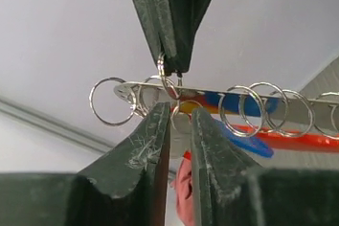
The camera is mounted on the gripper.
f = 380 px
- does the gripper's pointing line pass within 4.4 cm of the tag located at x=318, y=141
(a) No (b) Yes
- (a) No
